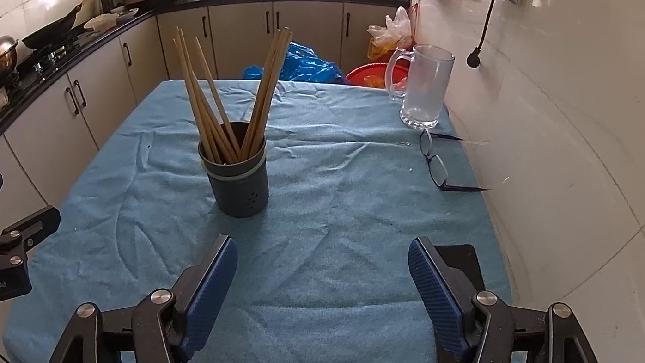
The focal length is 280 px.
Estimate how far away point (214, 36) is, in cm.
139.4
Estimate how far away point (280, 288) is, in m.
0.292
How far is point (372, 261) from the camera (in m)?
0.322
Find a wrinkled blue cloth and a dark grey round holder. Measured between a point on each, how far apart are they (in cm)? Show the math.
Wrinkled blue cloth: at (321, 342), depth ≈ 24.8 cm
Dark grey round holder: at (239, 186), depth ≈ 31.6 cm
Gap across the image ≈ 18.2 cm
Depth gap = 31.6 − 24.8 = 6.8 cm
Straight-line distance = √(gap across the image² + depth gap²) = √(18.2² + 6.8²) = 19.4 cm
